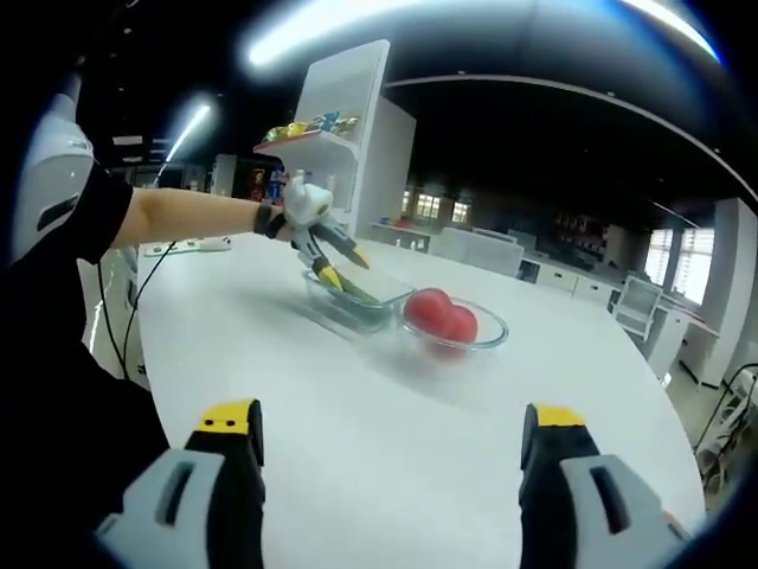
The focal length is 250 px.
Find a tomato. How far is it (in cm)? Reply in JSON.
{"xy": [428, 308], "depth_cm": 29.9}
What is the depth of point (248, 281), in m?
0.520
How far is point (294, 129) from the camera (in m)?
1.126
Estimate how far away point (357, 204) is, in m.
1.355
